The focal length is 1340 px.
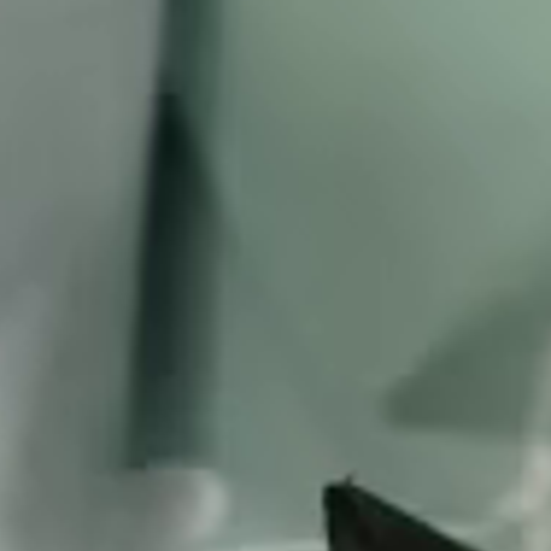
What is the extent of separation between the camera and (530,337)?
6.39 inches

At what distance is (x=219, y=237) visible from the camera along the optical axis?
177 millimetres

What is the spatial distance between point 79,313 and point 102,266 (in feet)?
0.033

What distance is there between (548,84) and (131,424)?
8.3cm

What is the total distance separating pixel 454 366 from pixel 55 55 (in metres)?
0.065

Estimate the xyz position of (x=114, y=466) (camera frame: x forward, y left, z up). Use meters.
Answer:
(0.205, 0.025, -0.029)

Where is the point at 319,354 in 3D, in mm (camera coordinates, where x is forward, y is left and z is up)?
(177, -6, -10)

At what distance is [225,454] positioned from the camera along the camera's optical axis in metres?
0.193

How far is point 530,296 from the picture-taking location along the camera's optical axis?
16.0 cm

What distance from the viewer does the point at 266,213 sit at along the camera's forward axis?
17.1cm

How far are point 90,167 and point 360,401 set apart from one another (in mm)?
47

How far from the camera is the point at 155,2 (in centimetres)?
16.5

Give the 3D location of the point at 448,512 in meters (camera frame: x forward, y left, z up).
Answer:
(0.179, -0.022, -0.031)

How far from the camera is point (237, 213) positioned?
0.173m

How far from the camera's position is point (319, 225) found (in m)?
0.169

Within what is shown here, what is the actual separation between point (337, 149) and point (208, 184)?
0.020m

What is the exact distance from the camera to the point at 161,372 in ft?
0.629
